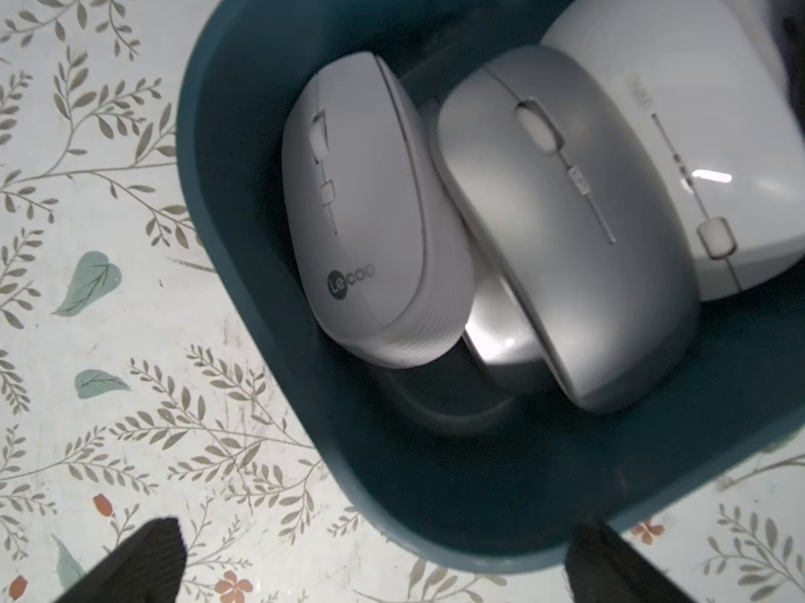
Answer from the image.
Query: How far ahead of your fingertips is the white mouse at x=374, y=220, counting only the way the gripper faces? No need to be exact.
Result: 56 mm
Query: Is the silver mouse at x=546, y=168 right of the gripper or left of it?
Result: right
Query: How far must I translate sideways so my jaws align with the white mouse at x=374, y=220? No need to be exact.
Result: 3 mm left
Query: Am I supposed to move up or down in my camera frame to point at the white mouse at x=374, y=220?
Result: up
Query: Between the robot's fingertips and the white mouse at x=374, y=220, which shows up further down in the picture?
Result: the robot's fingertips
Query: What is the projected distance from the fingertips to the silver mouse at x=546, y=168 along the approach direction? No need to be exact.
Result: 59 mm
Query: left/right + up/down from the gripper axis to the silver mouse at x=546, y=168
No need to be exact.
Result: 45 mm right / 66 mm up
